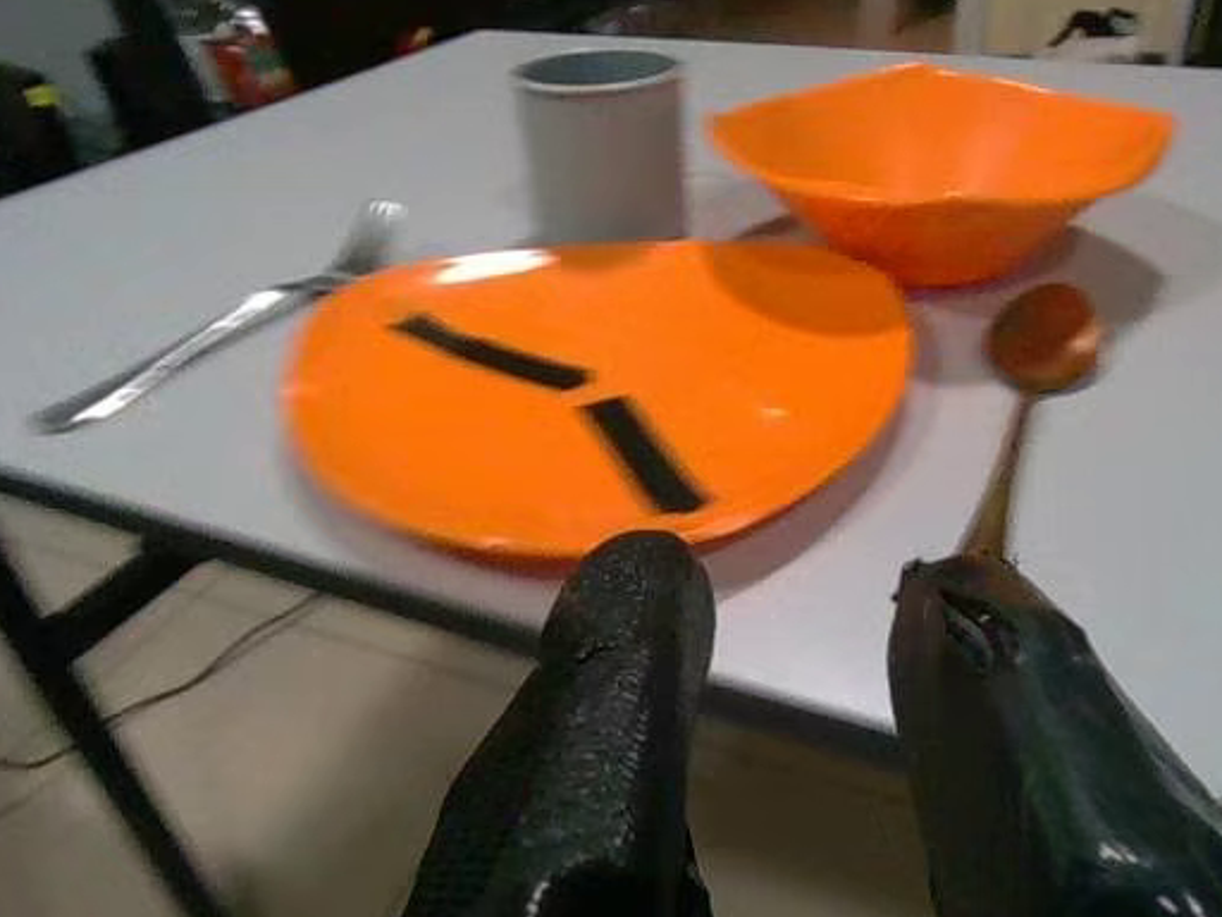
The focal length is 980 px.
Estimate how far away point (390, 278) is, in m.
0.42
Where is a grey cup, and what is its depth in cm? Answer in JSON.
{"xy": [597, 144], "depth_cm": 42.7}
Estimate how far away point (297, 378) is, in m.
0.36
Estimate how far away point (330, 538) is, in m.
0.31
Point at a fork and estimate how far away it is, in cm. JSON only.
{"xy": [211, 340], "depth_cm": 41.5}
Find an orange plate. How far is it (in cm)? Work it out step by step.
Position in the image: (593, 383)
Endpoints: (286, 421), (911, 385)
Span in pixels = √((911 - 286)² + (421 - 385)²) = 626 px
Physical span ≈ 21.9 cm
Depth = focal length · physical span / span in pixels = 980 · 21.9 / 626 = 34.3 cm
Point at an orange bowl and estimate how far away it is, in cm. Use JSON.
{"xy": [941, 158], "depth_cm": 49.1}
